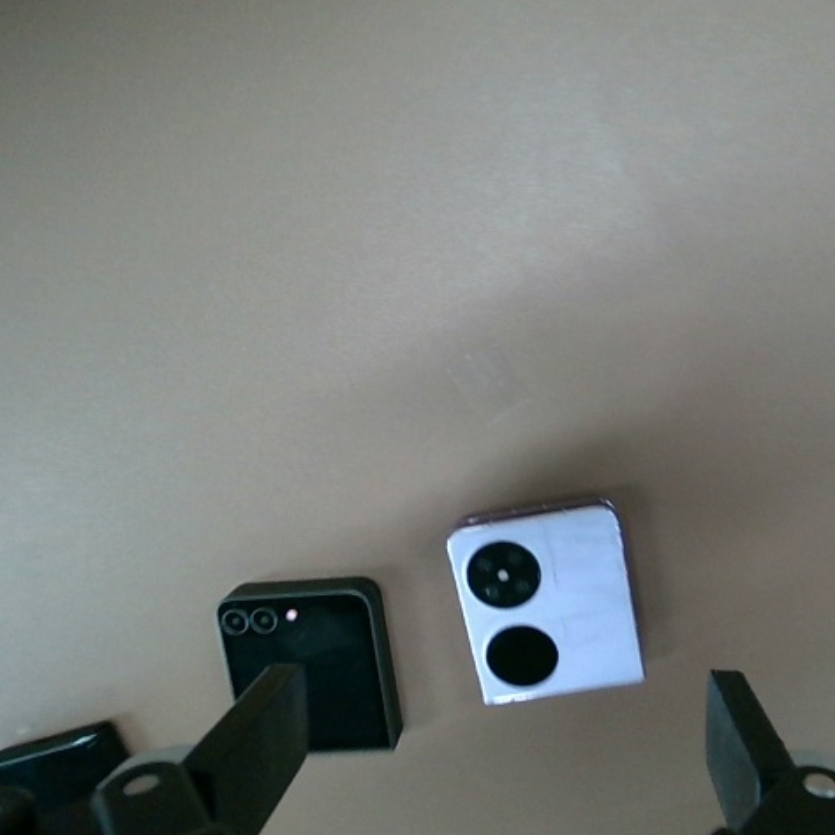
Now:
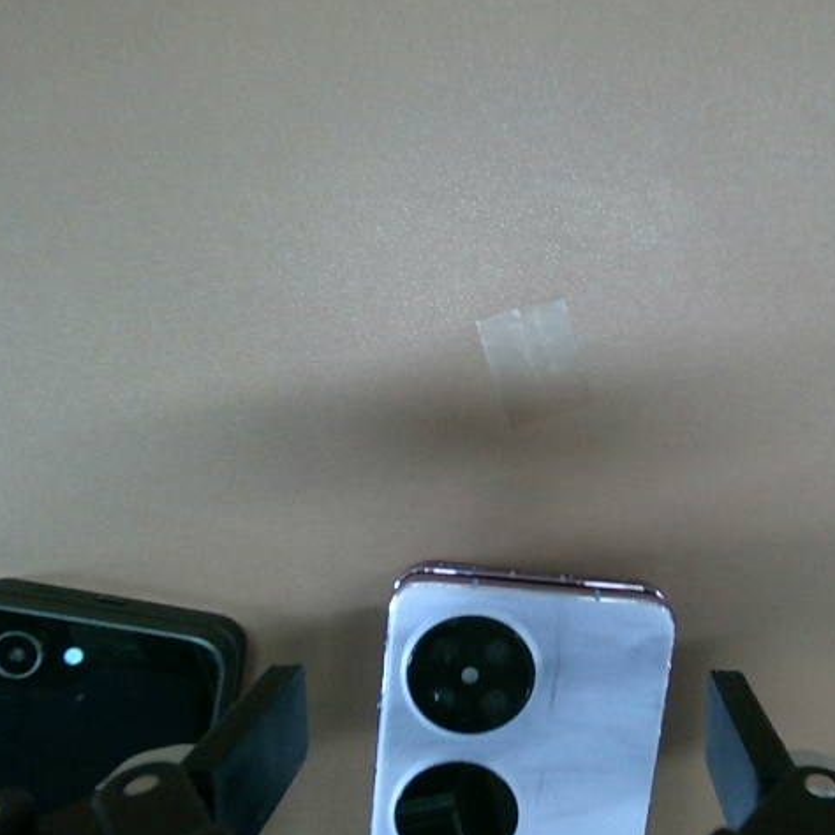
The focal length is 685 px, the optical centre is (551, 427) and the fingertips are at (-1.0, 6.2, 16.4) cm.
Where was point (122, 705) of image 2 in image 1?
[324, 635]
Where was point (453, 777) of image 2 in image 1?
[514, 634]
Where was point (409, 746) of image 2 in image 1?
[482, 623]
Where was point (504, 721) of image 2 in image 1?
[530, 596]
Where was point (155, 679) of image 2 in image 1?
[337, 617]
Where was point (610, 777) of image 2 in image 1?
[604, 615]
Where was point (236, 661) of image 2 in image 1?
[376, 597]
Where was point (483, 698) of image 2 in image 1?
[515, 586]
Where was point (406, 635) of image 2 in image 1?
[460, 562]
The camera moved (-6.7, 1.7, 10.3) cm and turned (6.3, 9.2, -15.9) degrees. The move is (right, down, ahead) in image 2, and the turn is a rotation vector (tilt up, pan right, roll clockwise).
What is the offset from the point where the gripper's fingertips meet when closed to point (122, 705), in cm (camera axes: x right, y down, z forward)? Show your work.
Same point in image 1: (324, 635)
Lens distortion: small
Corrected for the turn = (324, 635) rotated by (-6.3, -9.2, 15.9) degrees = (117, 644)
Disparity in y = 644 - 705 = -61 px
Pixels from centre = 644 - 427 = 217 px
Depth = (focal length * move down - pixels from centre * move ahead) / disparity = (685 * 1.7 - 217 * 10.3) / (-61) = (1164.5 - 2235.1) / (-61) = -1070.6 / (-61) = 17.6 cm
Right of the camera: about -11.1 cm
Down from the camera: about 7.3 cm
Offset = (right, down, depth) - fingertips = (-11.1, 7.3, 17.6) - (-1.0, 6.2, 16.4) = (-10.1, 1.1, 1.2) cm
Between the fingers? no
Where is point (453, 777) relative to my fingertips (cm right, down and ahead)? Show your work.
Same point in image 1: (514, 634)
Lens distortion: small
Corrected for the turn = (514, 634) rotated by (-6.3, -9.2, 15.9) degrees = (328, 691)
Disparity in x = 328 - 453 = -125 px
Pixels from centre = 328 - 551 = -223 px
Depth = (focal length * move right - pixels from centre * move ahead) / disparity = (685 * (-6.7) - (-223) * 10.3) / (-125) = (-4589.5 - (-2296.9)) / (-125) = -2292.6 / (-125) = 18.3 cm
Right of the camera: about -2.6 cm
Down from the camera: about 9.5 cm
Offset = (right, down, depth) - fingertips = (-2.6, 9.5, 18.3) - (-1.0, 6.2, 16.4) = (-1.6, 3.3, 1.9) cm
Between the fingers? no
